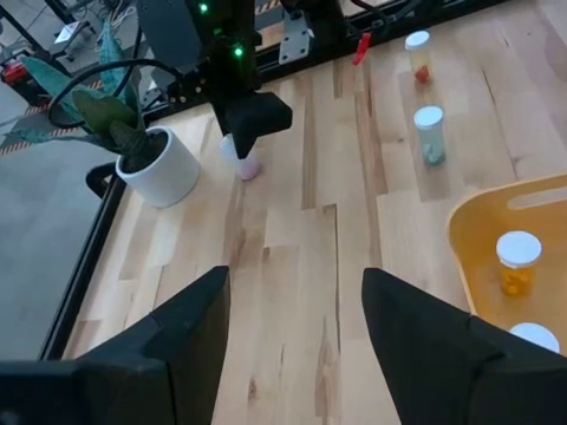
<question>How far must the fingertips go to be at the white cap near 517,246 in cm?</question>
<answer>22.6</answer>
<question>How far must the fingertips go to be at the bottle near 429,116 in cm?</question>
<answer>31.7</answer>
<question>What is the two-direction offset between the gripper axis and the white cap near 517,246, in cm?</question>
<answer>16.6 right and 5.4 down</answer>
